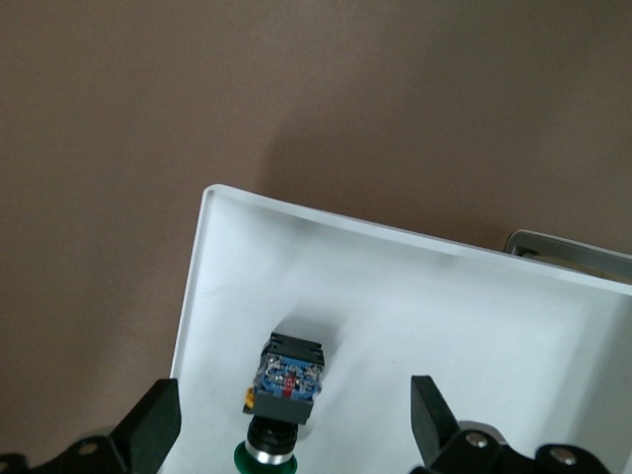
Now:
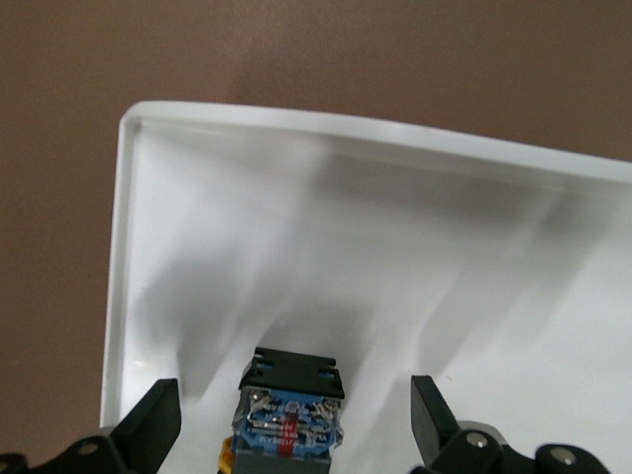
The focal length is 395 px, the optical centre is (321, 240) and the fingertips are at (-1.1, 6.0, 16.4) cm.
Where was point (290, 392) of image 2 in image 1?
[292, 359]
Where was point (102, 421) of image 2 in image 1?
[172, 371]
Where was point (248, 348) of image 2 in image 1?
[267, 332]
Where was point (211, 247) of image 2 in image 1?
[251, 270]
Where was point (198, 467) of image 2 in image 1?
[228, 407]
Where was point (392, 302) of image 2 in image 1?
[360, 311]
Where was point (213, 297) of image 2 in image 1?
[249, 300]
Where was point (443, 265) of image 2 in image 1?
[394, 291]
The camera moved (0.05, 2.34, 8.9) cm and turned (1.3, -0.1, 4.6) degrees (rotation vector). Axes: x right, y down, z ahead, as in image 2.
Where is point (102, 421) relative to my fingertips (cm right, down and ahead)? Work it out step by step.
Match in image 1: (172, 371)
Lens distortion: small
Corrected for the turn = (172, 371) rotated by (-1.3, 0.1, -4.6) degrees = (183, 393)
Disparity in x = 183 − 102 = 81 px
Pixels from centre = 183 − 321 = -138 px
Depth = (focal length × move right − pixels from centre × move ahead) / disparity = (395 × 0.05 − (-138) × 8.9) / 81 = (19.75 − (-1228.2)) / 81 = 1247.95 / 81 = 15.4 cm
Right of the camera ≈ -8.6 cm
Down from the camera ≈ 7.2 cm
From the fingertips = (right, down, depth) − fingertips = (-8.6, 7.2, 15.4) − (-1.1, 6.0, 16.4) = (-7.5, 1.2, -1.0) cm
If I closed now, would that point be between the fingertips? no
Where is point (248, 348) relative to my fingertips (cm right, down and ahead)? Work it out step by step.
Match in image 1: (267, 332)
Lens distortion: small
Corrected for the turn = (267, 332) rotated by (-1.3, 0.1, -4.6) degrees = (275, 346)
Disparity in x = 275 − 248 = 27 px
Pixels from centre = 275 − 321 = -46 px
Depth = (focal length × move right − pixels from centre × move ahead) / disparity = (395 × 0.05 − (-46) × 8.9) / 27 = (19.75 − (-409.4)) / 27 = 429.15 / 27 = 15.9 cm
Right of the camera = (x − centre x) × depth / focal length = (248 − 321) × 15.9 / 395 = -2.9 cm
Down from the camera = (y − centre y) × depth / focal length = (348 − 240) × 15.9 / 395 = 4.3 cm
From the fingertips = (right, down, depth) − fingertips = (-2.9, 4.3, 15.9) − (-1.1, 6.0, 16.4) = (-1.8, -1.7, -0.5) cm
If I closed now, would that point be between the fingertips? maybe
